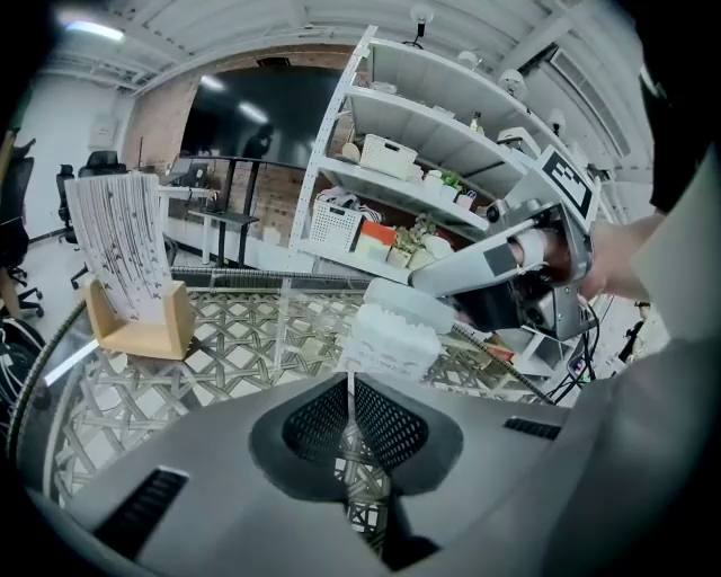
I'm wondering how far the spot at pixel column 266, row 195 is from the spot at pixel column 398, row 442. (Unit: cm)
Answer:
181.8 cm.
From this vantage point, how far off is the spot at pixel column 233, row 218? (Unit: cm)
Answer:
93.6 cm.
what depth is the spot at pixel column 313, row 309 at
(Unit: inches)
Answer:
11.0 in.
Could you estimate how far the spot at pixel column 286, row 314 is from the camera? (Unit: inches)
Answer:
9.5 in.
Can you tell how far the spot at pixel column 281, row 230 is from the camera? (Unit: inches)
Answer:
58.4 in.
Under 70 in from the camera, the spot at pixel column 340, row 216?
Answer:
Yes.
